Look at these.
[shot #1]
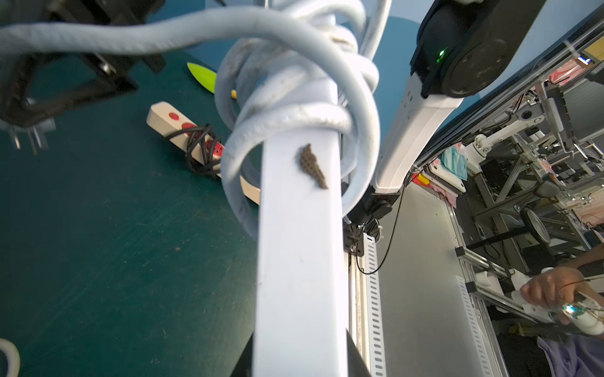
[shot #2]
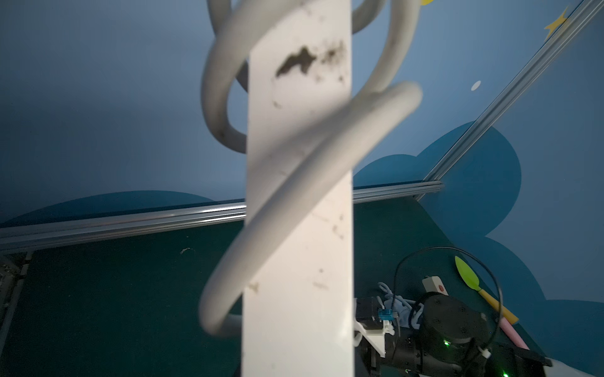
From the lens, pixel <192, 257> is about 46.6 cm away.
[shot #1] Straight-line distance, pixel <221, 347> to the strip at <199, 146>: 29.2 cm.
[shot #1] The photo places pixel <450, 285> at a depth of 63.2 cm.
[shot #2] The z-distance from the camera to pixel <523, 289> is 62.9 cm.
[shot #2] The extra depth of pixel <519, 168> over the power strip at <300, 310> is 56.1 cm.
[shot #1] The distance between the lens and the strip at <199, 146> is 35.7 cm.
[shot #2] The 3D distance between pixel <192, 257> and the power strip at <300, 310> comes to 48.2 cm.
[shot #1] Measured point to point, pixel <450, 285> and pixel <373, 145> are 75.1 cm apart.
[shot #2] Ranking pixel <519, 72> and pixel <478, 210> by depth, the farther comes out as pixel <478, 210>.
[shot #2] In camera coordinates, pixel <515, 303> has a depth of 64.7 cm.
